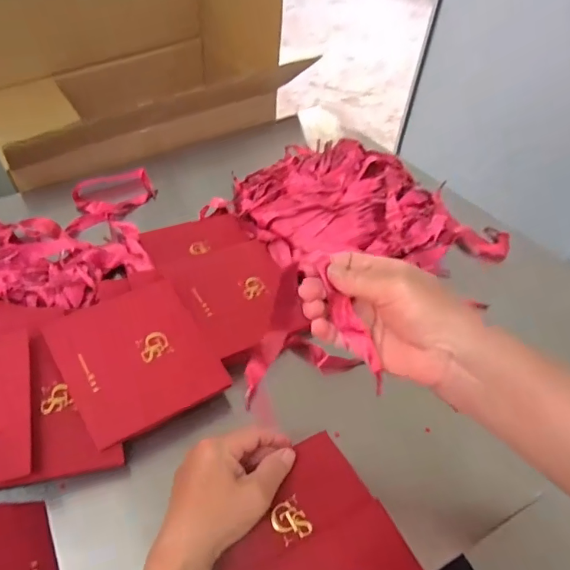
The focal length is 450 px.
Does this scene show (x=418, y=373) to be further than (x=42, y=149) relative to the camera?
No

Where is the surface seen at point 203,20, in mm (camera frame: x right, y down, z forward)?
(-228, -700, 1272)

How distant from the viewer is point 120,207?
0.66m

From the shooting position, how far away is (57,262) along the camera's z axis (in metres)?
0.53

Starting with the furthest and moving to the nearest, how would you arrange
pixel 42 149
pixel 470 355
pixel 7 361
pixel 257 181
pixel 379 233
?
pixel 42 149 > pixel 257 181 > pixel 379 233 > pixel 7 361 > pixel 470 355

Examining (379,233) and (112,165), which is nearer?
(379,233)

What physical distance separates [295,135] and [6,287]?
849 mm

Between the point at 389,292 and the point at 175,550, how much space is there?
0.730 ft

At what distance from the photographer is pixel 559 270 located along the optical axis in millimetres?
619

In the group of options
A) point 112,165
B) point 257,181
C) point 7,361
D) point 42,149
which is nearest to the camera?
point 7,361

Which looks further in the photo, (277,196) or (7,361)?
(277,196)

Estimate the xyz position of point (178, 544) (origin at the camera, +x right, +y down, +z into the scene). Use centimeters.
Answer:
(-7.0, 17.2, 27.2)

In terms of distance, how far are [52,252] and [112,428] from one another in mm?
277

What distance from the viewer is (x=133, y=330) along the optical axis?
1.409 feet

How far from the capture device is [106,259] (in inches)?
20.95

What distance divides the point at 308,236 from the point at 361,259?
0.755 feet

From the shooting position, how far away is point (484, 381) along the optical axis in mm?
296

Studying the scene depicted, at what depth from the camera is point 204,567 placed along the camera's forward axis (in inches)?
10.65

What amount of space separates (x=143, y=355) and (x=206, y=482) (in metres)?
0.16

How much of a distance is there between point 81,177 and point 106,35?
501 millimetres

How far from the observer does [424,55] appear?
7.649 ft

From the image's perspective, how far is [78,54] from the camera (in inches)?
47.10

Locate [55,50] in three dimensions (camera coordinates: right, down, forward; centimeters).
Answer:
(-59.1, -59.5, 115.5)
